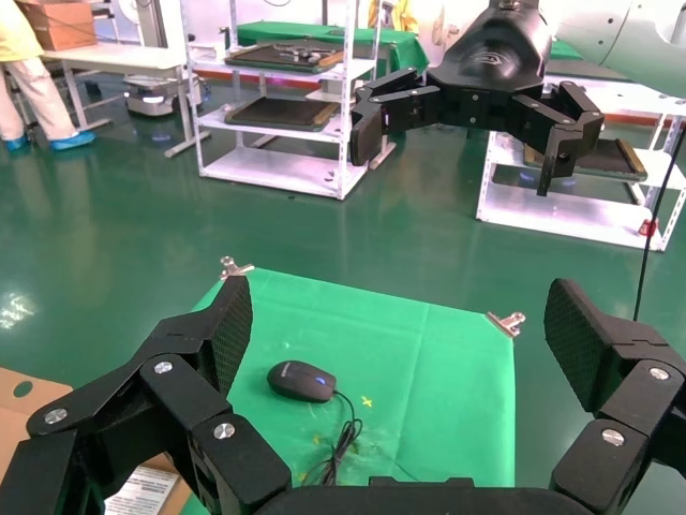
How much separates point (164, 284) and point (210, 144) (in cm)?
164.8

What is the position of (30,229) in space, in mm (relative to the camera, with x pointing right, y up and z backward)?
(-1610, 146, -2502)

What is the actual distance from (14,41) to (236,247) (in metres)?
1.84

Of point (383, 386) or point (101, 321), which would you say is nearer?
point (383, 386)

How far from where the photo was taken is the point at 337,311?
2.891ft

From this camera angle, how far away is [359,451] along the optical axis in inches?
24.95

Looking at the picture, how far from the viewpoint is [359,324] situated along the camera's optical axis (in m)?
0.85

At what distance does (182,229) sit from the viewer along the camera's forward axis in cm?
251.2

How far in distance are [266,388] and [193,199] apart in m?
2.29

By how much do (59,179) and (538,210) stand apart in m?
2.91

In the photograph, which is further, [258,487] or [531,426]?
[531,426]

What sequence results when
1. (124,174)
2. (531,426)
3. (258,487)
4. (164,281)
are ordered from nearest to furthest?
(258,487)
(531,426)
(164,281)
(124,174)

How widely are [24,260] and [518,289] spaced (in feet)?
7.53

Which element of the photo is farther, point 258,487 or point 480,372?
point 480,372

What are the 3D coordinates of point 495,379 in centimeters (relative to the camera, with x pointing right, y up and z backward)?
(25.0, -19.9, -74.5)

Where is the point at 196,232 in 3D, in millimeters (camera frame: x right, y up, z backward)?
(-758, 131, -2484)

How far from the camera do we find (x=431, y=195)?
286.2cm

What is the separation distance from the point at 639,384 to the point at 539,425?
162.0 cm

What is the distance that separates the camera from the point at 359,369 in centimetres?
76.0

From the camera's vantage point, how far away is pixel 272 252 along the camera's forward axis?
231.4 centimetres

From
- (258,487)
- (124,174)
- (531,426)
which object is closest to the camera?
(258,487)

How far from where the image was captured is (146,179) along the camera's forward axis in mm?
3024

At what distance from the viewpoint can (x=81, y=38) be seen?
3.07 m
